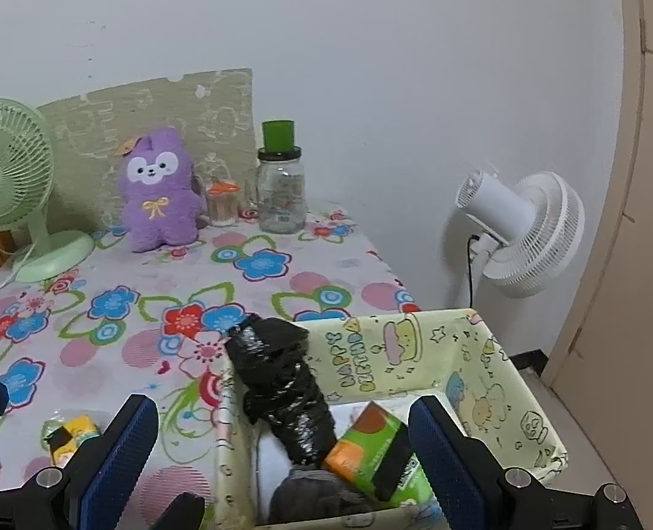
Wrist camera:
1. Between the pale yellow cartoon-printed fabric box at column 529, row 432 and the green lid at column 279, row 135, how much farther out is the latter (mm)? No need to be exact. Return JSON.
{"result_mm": 368}
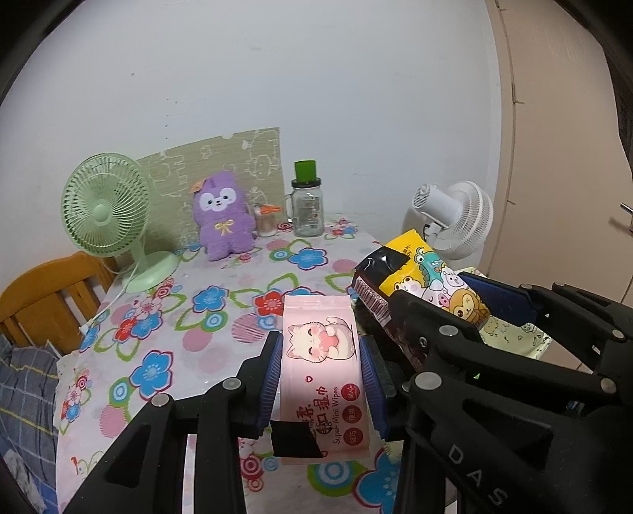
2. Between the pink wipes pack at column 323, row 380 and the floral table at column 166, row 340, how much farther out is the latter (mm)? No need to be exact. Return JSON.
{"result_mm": 226}
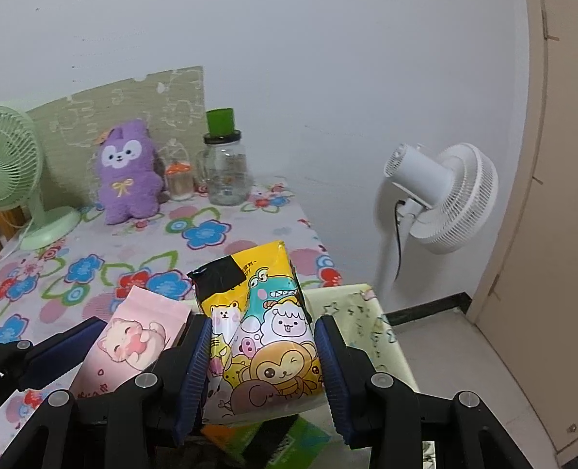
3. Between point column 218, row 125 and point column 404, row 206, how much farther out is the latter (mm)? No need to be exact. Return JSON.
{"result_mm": 169}
